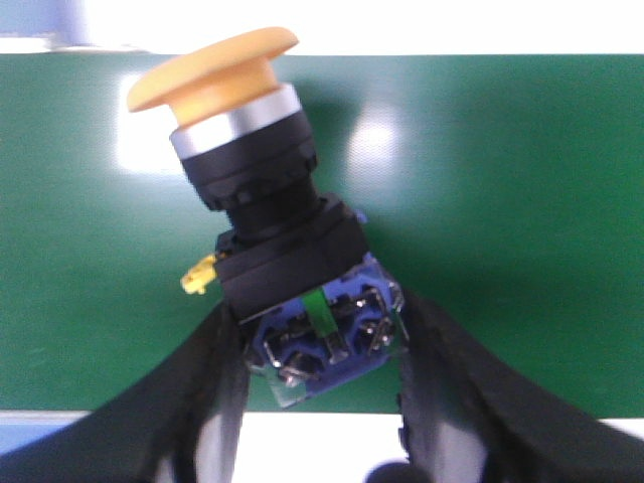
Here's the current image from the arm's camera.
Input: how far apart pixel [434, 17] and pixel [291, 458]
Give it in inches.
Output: approx 7.8in
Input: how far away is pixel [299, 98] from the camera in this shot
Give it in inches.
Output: Maybe 7.7in.
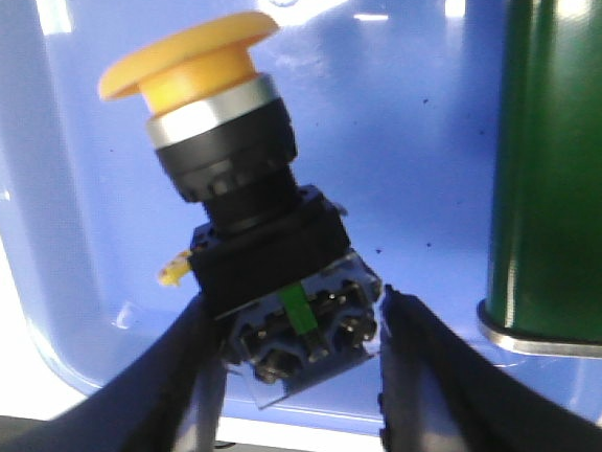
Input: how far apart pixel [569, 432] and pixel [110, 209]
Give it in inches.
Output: approx 9.3in
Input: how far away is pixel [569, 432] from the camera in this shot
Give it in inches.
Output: Maybe 2.6in.
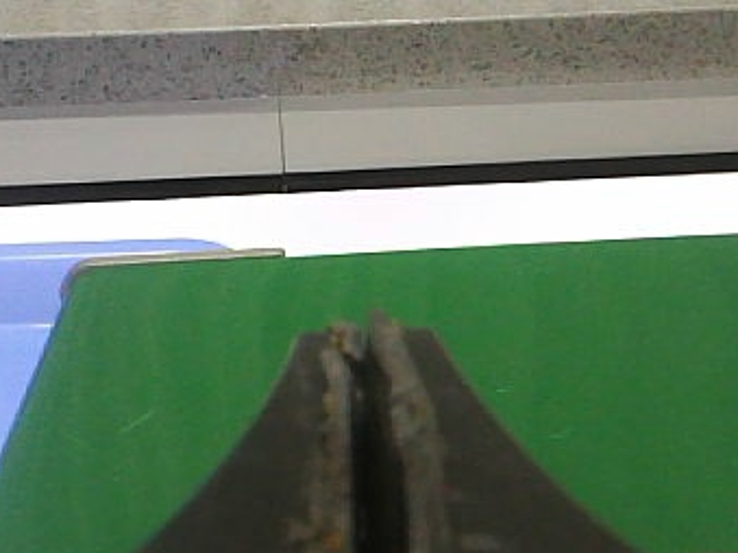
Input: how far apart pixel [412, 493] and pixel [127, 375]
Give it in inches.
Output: approx 10.3in
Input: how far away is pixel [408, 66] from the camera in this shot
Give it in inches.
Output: Maybe 21.4in.
